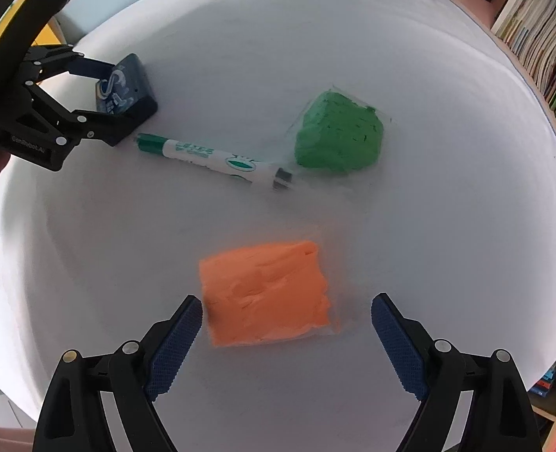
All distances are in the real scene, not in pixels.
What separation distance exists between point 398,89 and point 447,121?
43mm

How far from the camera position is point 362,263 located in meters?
0.12

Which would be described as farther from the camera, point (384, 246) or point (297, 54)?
point (297, 54)

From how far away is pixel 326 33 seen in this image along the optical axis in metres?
0.15

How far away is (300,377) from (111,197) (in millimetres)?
175

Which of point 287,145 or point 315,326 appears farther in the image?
point 287,145

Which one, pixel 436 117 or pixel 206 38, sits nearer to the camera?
pixel 436 117

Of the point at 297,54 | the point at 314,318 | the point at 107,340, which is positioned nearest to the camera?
the point at 314,318

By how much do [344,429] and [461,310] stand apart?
0.10m

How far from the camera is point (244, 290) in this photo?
0.11 m

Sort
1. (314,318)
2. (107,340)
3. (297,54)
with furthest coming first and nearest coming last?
(297,54)
(107,340)
(314,318)

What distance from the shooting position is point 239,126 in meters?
0.14

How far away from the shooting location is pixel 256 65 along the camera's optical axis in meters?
0.15

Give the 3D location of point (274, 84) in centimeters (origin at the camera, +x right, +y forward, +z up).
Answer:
(-0.3, 14.5, 9.8)

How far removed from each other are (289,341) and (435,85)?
0.21 meters

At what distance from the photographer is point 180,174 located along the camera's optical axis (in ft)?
0.46

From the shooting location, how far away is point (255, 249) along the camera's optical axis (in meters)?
0.12

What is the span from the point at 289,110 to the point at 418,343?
0.467 ft

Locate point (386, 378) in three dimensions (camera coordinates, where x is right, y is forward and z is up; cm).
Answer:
(6.2, 10.7, -8.8)

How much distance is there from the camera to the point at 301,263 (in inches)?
4.29

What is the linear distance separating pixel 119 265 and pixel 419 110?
0.763ft

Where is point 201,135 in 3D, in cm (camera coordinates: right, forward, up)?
(-5.0, 14.3, 5.9)

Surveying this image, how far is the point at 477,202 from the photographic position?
0.12 meters
